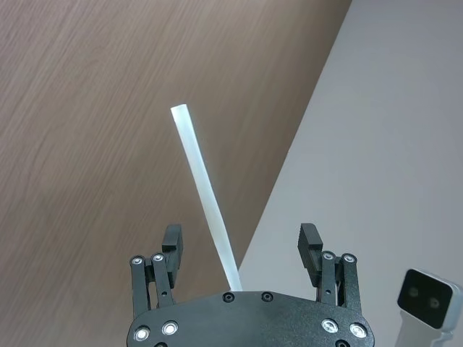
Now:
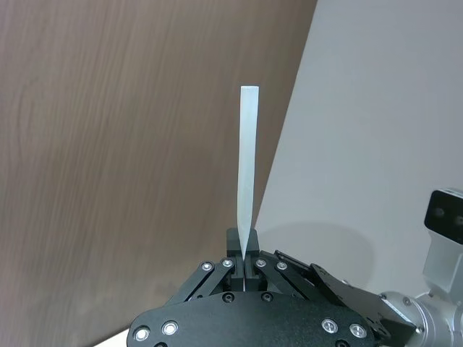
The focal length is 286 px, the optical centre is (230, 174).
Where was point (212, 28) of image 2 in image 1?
[222, 103]
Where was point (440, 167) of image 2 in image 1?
[413, 258]
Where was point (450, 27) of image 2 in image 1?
[421, 136]
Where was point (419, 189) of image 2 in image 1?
[393, 278]
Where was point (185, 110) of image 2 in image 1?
[186, 170]
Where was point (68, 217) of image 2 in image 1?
[51, 261]
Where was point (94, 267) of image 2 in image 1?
[60, 318]
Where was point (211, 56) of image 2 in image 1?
[217, 126]
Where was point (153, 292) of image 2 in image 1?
out of view
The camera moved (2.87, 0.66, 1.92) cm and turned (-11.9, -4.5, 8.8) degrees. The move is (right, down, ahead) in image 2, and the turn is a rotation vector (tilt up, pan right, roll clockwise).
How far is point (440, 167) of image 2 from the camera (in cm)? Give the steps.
Match in image 1: (413, 258)
Lens distortion: small
With the camera's turn undone = (413, 258) rotated by (11.9, 4.5, -8.8) degrees = (447, 168)
Disparity in x = 447 - 440 = 7 px, too small to triangulate
Depth: about 65.5 cm
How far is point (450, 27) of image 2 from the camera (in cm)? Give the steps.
Match in image 1: (421, 136)
Lens distortion: small
With the camera's turn undone = (421, 136) rotated by (11.9, 4.5, -8.8) degrees = (455, 34)
Disparity in y = 34 - 27 = 7 px, too small to triangulate
Depth: about 63.8 cm
